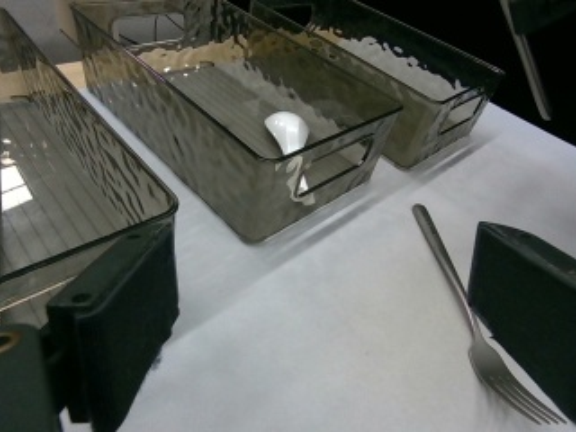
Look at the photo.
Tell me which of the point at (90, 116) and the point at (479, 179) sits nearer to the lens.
the point at (90, 116)
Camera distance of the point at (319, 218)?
~12.3 in
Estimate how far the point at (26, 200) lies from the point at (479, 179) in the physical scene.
~15.8 in
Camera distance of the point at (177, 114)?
~10.8 in
